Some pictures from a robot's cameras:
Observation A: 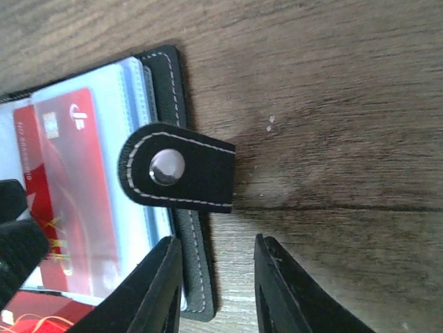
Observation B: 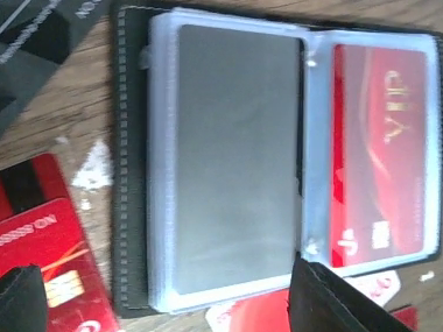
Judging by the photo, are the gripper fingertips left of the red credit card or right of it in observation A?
Right
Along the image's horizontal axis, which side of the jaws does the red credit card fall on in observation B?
Right
